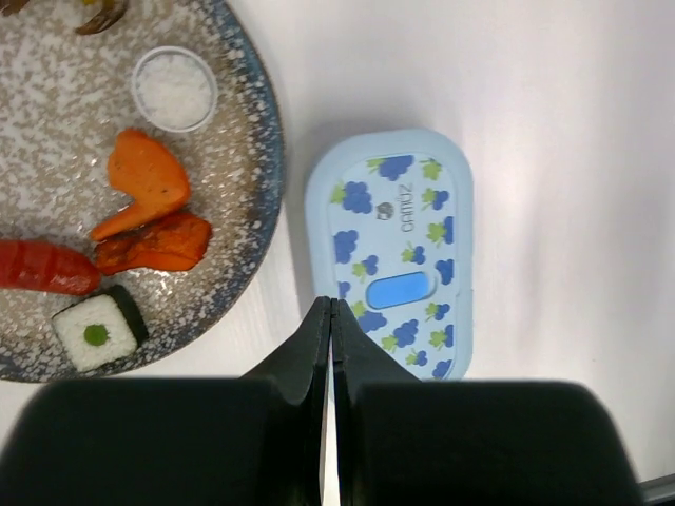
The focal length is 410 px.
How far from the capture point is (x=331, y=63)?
252 mm

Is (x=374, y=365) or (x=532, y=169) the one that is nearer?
(x=374, y=365)

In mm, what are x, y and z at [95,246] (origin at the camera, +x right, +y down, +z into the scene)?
(-144, -6, 242)

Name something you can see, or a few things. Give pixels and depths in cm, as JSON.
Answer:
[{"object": "plate", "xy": [269, 127], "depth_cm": 23.9}, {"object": "food", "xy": [148, 185], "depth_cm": 22.5}, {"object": "lidded box", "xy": [390, 253], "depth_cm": 24.5}]

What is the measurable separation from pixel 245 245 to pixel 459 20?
197 millimetres

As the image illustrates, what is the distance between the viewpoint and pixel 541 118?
28.8 cm

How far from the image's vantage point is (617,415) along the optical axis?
395 millimetres

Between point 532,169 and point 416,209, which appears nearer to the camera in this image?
point 416,209

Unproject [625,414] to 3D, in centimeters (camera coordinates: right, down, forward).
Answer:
(28.0, 15.4, 39.7)

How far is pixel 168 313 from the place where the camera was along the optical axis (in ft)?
0.889

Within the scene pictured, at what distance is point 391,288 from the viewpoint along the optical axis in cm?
25.1

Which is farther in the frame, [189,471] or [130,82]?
[130,82]

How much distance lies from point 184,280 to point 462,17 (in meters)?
0.246

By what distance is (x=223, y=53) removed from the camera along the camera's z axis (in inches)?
8.98

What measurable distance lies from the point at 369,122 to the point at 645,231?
0.825ft

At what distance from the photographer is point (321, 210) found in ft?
0.753

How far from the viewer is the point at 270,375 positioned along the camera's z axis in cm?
8.0

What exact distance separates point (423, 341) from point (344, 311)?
15.2 centimetres
